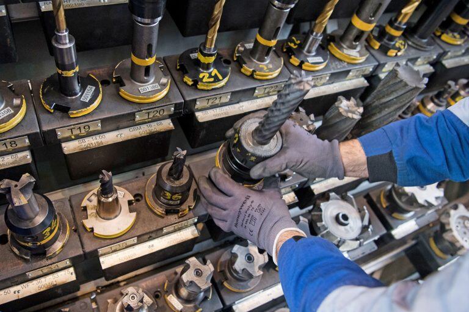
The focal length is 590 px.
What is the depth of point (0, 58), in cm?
85.3
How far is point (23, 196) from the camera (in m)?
0.771
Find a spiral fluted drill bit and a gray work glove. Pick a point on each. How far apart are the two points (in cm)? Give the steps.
Spiral fluted drill bit: at (389, 98), depth ≈ 104.8 cm
Gray work glove: at (246, 209), depth ≈ 91.3 cm
Offset in the image plane ≈ 31.7 cm
Depth offset = 104.8 − 91.3 = 13.5 cm
Straight-line distance = √(offset in the image plane² + depth offset²) = √(31.7² + 13.5²) = 34.5 cm
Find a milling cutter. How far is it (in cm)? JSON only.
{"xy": [261, 135], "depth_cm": 84.6}
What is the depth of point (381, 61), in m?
1.124
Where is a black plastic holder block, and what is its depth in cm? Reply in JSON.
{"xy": [111, 129], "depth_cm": 92.5}
